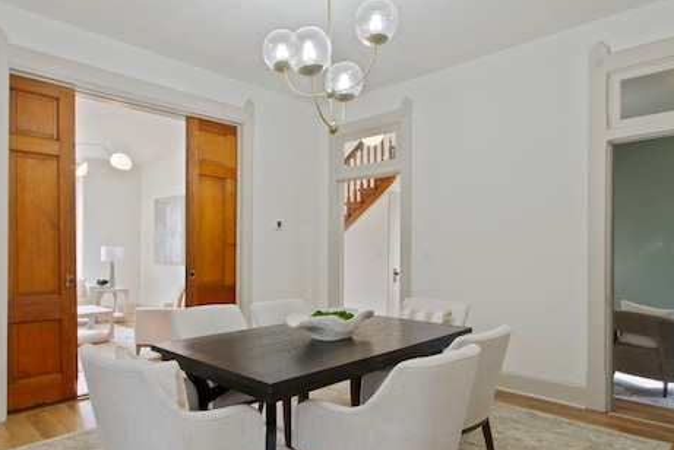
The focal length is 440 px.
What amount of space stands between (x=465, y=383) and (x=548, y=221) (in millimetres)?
2545

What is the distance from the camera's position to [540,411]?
3.49 m

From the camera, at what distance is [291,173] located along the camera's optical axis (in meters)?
5.16

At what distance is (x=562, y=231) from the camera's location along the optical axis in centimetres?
377

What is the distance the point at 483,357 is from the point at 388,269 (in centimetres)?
461

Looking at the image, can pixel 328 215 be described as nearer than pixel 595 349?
No

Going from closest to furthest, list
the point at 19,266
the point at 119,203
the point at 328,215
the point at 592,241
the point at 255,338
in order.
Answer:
the point at 255,338
the point at 19,266
the point at 592,241
the point at 328,215
the point at 119,203

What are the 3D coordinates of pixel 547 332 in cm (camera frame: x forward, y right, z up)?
(380, 170, -89)

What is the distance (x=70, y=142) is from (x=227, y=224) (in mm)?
1691

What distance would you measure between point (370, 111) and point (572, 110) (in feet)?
6.62

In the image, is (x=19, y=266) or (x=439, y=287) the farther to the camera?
(x=439, y=287)

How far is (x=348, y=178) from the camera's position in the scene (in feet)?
17.2

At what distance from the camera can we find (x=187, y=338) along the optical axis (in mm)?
2465

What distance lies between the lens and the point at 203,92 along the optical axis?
4.27 m

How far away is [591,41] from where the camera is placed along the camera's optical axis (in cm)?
370

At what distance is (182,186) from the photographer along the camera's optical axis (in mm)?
6887

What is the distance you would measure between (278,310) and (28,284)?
1914 mm

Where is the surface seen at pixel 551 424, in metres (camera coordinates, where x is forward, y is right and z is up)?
(3.22, 1.48, -1.40)

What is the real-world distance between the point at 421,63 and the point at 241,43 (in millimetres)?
1698

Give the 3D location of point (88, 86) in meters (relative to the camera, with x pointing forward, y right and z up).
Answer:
(3.41, -2.02, 1.12)

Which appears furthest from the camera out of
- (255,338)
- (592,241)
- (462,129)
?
(462,129)

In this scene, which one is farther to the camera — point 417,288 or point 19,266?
point 417,288

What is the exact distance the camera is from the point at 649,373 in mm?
4066
